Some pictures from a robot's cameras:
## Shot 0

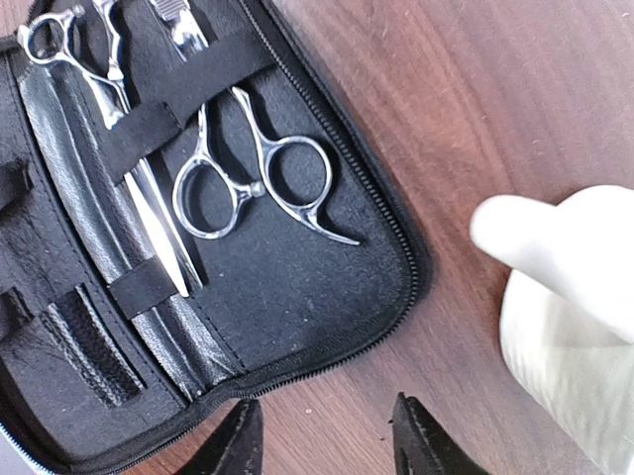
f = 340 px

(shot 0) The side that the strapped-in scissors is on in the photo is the left.
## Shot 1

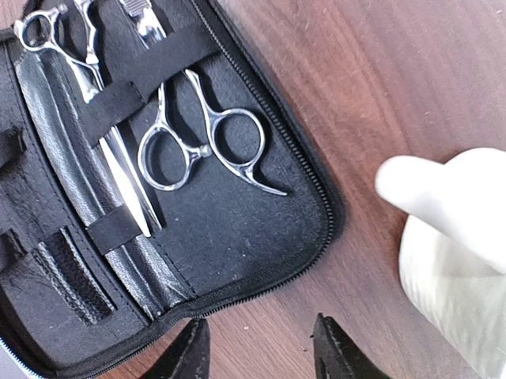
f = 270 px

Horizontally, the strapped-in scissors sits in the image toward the left.
